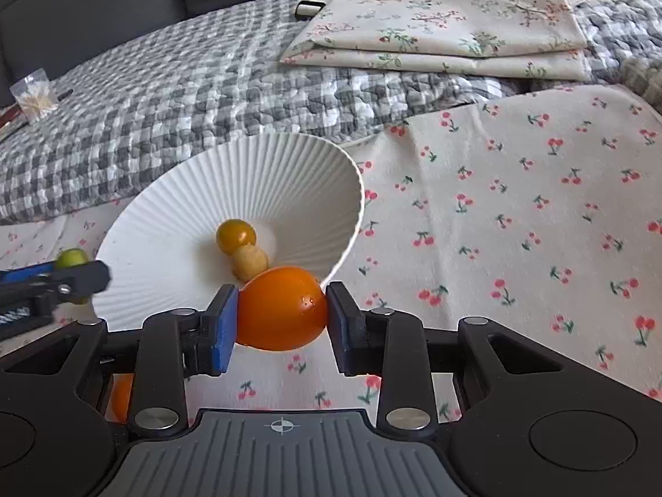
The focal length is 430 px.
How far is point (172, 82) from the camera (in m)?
0.509
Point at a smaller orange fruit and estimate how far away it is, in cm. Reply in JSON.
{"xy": [232, 234], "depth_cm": 31.4}
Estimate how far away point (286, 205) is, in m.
0.335
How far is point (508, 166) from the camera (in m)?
0.292
